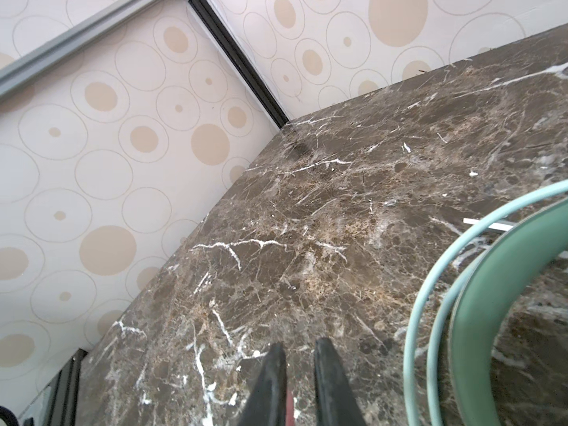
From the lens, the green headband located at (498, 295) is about 0.14 m away.
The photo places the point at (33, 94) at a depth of 0.54 m.
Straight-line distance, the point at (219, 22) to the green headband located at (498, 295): 0.81 m.
